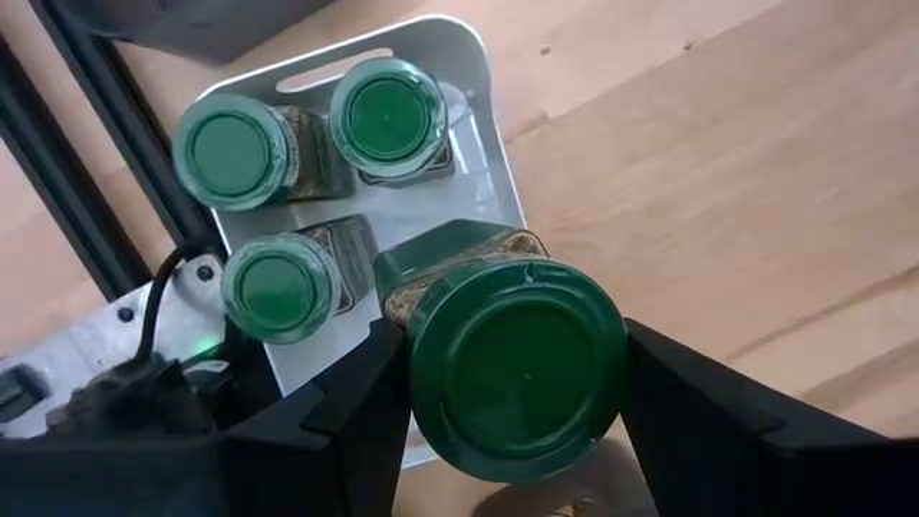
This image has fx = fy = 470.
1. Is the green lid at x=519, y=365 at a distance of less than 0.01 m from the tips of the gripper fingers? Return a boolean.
False
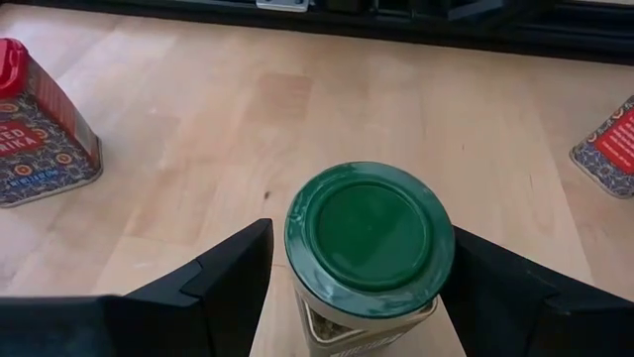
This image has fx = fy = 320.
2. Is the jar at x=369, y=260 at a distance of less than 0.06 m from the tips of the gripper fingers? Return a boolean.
True
